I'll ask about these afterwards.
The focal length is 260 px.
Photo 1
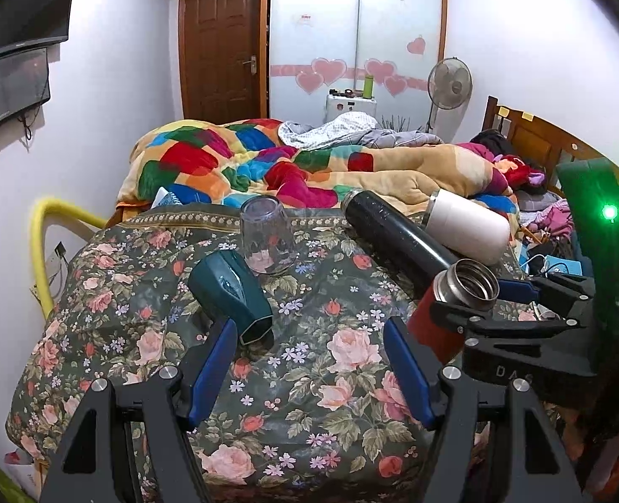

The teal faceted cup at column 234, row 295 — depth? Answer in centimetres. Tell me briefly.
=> Roughly 23.5cm.
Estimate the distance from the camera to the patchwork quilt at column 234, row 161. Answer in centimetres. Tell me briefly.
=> Roughly 80.3cm from the viewpoint.
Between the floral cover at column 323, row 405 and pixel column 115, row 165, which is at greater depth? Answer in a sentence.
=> Pixel column 115, row 165 lies farther out.
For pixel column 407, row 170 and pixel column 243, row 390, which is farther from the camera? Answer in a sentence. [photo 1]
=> Pixel column 407, row 170 is further away.
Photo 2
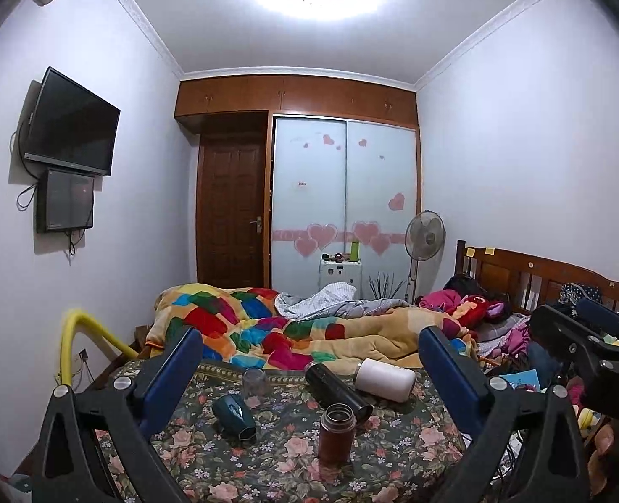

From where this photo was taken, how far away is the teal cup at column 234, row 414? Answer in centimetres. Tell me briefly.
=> Looks like 40.6cm.
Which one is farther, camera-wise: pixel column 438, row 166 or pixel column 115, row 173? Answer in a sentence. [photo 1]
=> It's pixel column 115, row 173.
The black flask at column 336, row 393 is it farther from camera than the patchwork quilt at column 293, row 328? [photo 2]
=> No.
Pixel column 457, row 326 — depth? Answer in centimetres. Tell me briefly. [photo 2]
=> Depth: 92.2cm.
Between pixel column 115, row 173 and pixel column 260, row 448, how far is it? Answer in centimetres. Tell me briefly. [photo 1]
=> Estimated: 182.6cm.
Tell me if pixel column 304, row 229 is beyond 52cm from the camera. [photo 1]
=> No.
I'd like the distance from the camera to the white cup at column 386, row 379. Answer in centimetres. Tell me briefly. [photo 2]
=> About 50.6cm from the camera.
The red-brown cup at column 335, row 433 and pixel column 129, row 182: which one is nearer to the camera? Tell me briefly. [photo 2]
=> Should be the red-brown cup at column 335, row 433.
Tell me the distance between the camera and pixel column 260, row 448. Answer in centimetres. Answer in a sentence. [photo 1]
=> It's about 17.3cm away.
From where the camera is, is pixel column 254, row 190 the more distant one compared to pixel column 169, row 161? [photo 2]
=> Yes.
